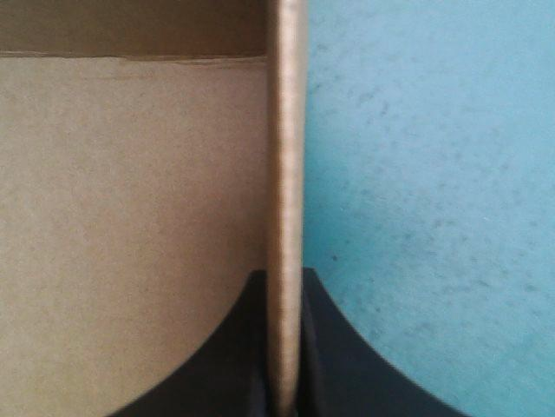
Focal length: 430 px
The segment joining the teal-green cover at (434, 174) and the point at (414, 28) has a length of 63 millimetres.
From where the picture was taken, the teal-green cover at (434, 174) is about 189 millimetres away.
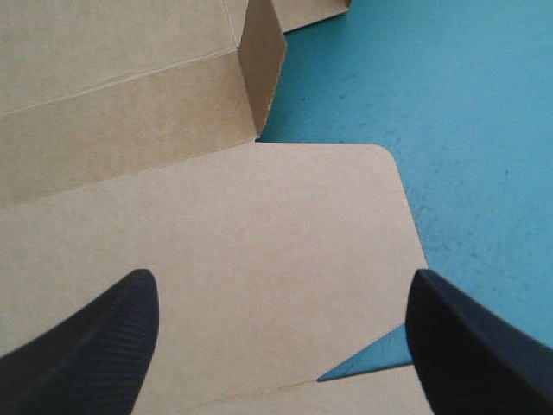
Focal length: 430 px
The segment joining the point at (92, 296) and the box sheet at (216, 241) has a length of 106 millimetres.
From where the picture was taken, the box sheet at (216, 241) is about 343 millimetres away.
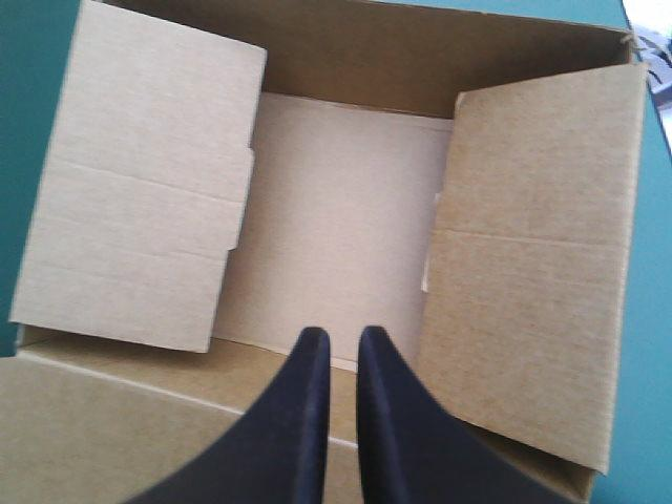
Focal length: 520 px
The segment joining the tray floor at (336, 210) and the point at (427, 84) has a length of 105 millimetres.
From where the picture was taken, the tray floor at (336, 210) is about 368 millimetres away.
